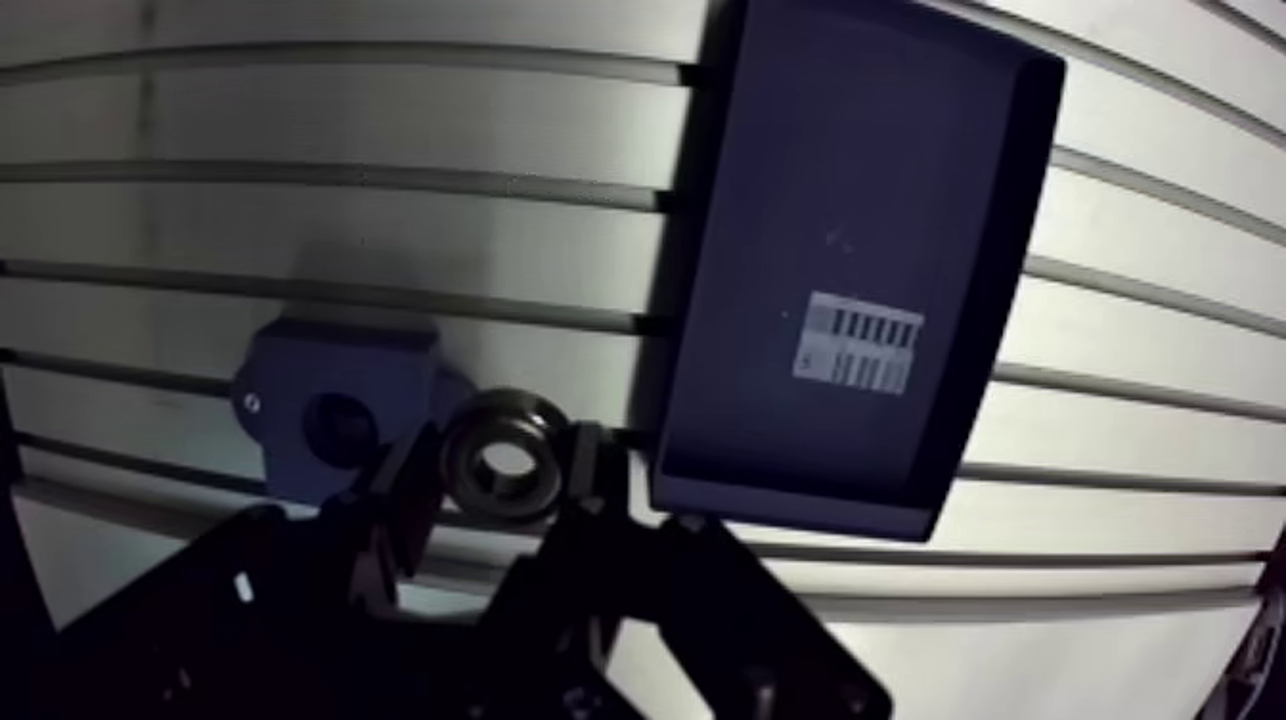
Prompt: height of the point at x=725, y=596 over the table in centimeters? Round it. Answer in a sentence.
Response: Its height is 19 centimetres.

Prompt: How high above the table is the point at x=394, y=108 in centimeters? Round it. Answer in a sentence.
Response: Its height is 0 centimetres.

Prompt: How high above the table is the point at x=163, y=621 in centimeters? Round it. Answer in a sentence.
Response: It's 20 centimetres up.

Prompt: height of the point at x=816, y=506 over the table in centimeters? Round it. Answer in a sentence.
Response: It's 3 centimetres up.

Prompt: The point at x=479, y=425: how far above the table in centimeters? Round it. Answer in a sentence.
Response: It's 13 centimetres up.

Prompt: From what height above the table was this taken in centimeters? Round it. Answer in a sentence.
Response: The camera is at 28 centimetres.

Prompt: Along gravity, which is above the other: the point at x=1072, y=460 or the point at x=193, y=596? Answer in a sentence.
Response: It's the point at x=193, y=596.

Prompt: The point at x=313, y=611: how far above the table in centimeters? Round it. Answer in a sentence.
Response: Its height is 20 centimetres.

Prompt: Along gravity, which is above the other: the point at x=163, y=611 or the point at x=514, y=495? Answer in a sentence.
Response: It's the point at x=163, y=611.

